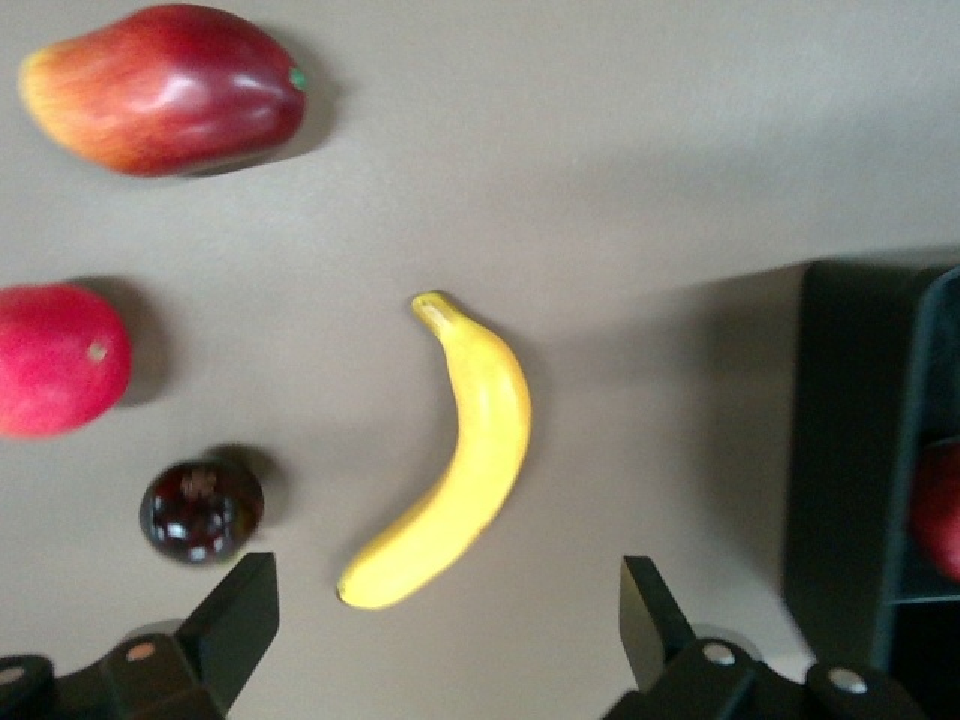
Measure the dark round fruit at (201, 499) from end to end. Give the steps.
Physical size ≈ 5.4 cm
Edges: (201, 461), (201, 564)
Size in the image = 564 - 461 = 103 px
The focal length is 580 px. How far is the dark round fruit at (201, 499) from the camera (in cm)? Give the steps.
Distance from the camera = focal length × physical size / size in the image = 580 × 5.4 / 103 = 30.4 cm
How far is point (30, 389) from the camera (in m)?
0.263
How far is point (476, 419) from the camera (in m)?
0.297
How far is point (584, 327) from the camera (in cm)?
31.9
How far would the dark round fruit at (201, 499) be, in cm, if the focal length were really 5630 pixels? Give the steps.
Distance from the camera = focal length × physical size / size in the image = 5630 × 5.4 / 103 = 295.2 cm
